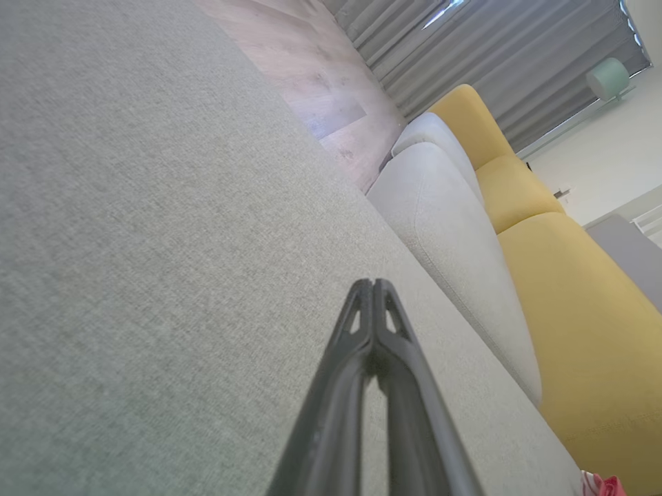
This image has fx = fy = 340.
| nearer to lens (the yellow cushion at <605, 344> / pixel <160, 34>) | pixel <160, 34> |
| additional distance pixel <256, 233> beyond pixel <32, 359> | 10.0 cm |
| pixel <54, 34> depth estimate | 18.9 cm |
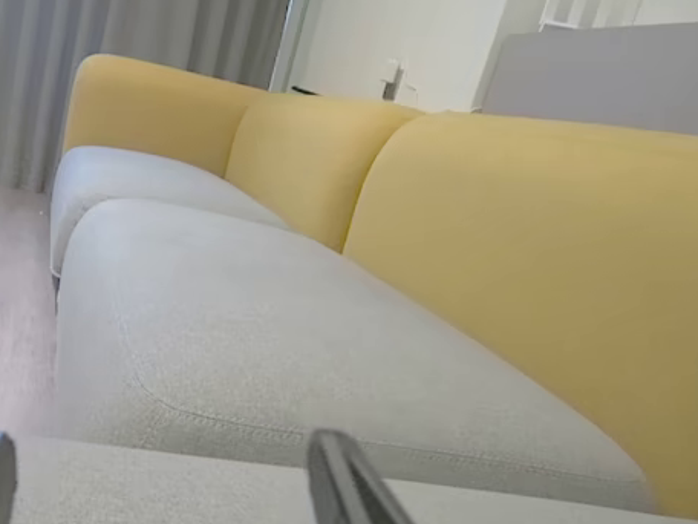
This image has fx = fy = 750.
| nearer to lens (pixel <149, 13> / pixel <319, 160>) | pixel <319, 160> |
| additional distance pixel <282, 114> beyond pixel <498, 28> | 37.2 cm |
| pixel <328, 193> depth estimate | 189.4 cm |
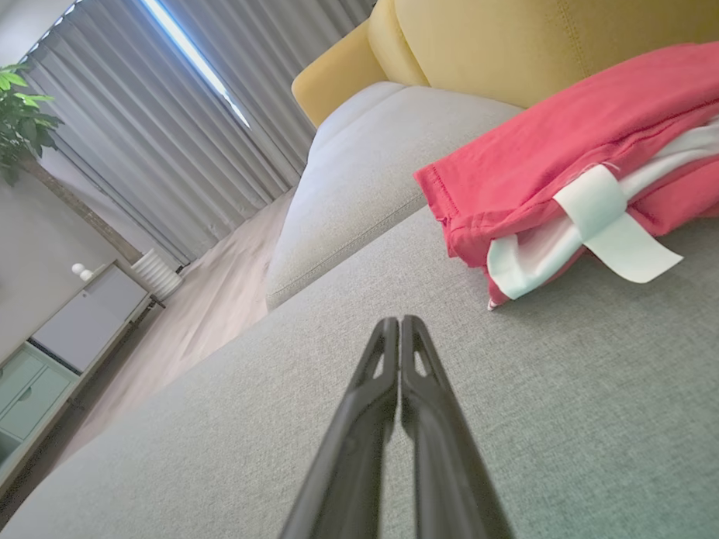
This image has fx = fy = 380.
| nearer to lens (the garment at <644, 135> / the low cabinet at <39, 353>) | the garment |
| additional distance pixel <119, 40> beyond pixel <609, 295> | 308.7 cm |
| pixel <633, 165> depth estimate | 16.8 cm |
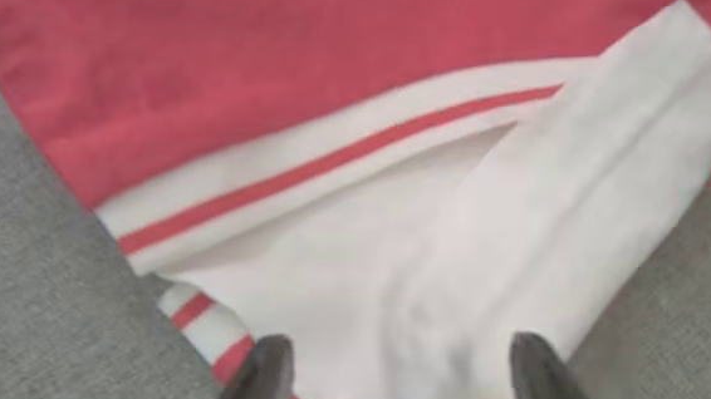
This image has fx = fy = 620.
| the white sleeve at <461, 279> depth estimate | 13.3 cm |
